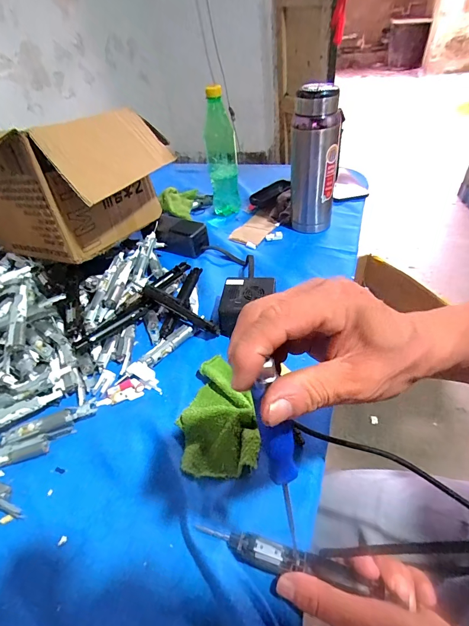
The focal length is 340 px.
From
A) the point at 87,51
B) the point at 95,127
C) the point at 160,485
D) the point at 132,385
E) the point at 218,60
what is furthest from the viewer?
the point at 218,60

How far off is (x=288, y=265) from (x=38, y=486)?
44.8 cm

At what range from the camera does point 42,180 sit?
452 millimetres

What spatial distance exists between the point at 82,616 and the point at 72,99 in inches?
67.06

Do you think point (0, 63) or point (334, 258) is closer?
point (334, 258)

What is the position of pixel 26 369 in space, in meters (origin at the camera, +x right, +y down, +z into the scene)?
(-0.244, 0.066, 0.395)

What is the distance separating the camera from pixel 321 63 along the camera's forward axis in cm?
148.9

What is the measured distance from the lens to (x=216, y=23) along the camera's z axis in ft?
5.317

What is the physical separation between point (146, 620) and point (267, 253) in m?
0.506

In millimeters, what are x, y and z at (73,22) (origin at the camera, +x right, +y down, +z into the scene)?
(-627, -1129, 1311)

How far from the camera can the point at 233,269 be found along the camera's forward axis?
59.4 cm

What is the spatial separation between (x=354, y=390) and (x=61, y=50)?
1.690m

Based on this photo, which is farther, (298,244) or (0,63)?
(0,63)

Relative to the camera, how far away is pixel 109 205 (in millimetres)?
543

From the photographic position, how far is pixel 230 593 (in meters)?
0.265

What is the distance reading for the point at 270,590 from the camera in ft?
0.880

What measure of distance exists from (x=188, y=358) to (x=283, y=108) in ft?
6.101

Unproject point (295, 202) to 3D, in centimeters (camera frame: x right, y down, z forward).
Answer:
(11.4, -20.8, 63.4)

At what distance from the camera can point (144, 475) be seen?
0.342m

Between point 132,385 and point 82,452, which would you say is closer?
point 82,452

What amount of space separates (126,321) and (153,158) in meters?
0.263

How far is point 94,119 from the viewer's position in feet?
1.638

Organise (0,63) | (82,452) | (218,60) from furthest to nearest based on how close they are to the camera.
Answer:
(218,60) > (0,63) > (82,452)
